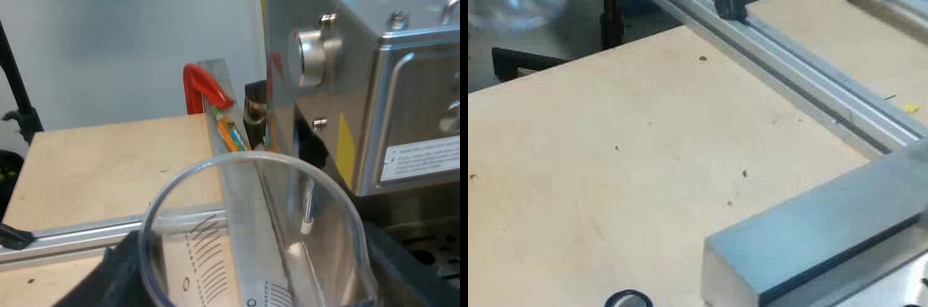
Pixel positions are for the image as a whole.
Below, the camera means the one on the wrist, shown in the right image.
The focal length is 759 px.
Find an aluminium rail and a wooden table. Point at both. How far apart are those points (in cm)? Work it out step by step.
Aluminium rail: at (767, 39), depth ≈ 63.6 cm
Wooden table: at (482, 226), depth ≈ 51.4 cm
Gap across the image ≈ 26.4 cm
Depth gap = 63.6 - 51.4 = 12.2 cm
Distance = √(gap across the image² + depth gap²) = √(26.4² + 12.2²) = 29.1 cm
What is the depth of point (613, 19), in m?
1.770
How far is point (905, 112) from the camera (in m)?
0.602
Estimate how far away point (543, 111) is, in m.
0.609
